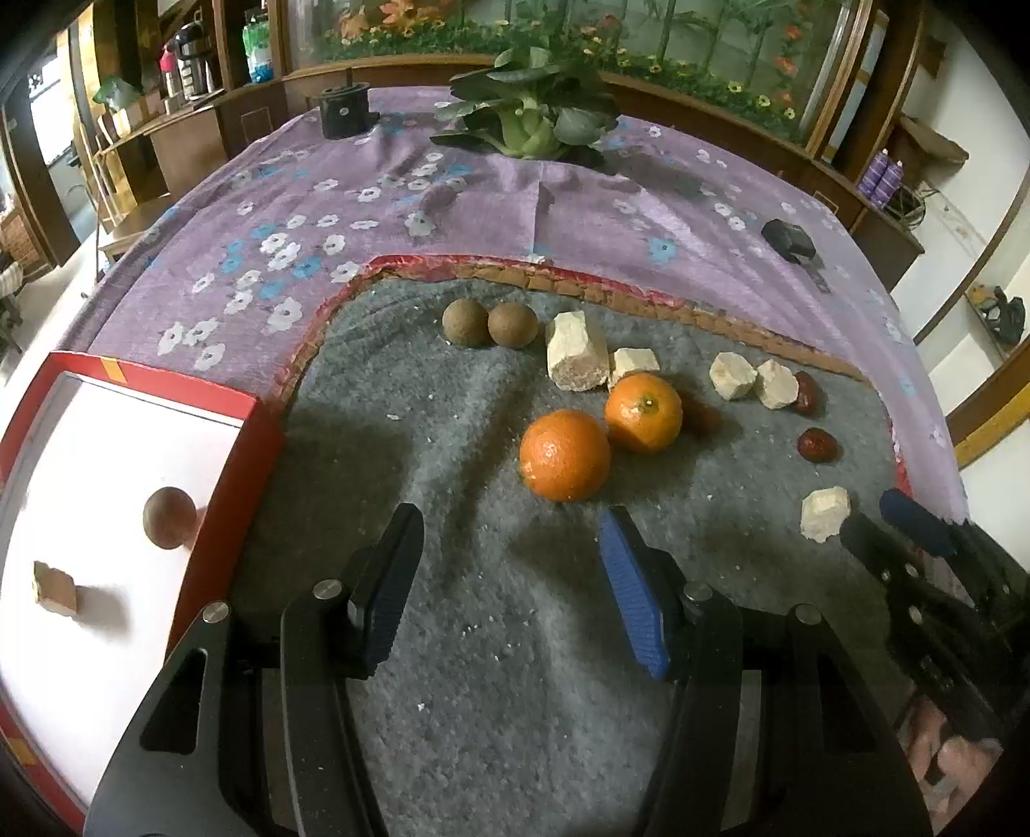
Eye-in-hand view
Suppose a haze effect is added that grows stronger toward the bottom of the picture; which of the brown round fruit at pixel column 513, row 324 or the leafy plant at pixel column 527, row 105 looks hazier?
The brown round fruit.
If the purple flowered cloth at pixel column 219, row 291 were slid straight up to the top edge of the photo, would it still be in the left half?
Yes.
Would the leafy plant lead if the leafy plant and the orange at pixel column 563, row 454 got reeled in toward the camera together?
No.
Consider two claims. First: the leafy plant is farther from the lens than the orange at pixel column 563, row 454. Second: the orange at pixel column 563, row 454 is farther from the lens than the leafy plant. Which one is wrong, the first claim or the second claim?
The second claim.
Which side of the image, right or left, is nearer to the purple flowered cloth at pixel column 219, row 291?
Left.
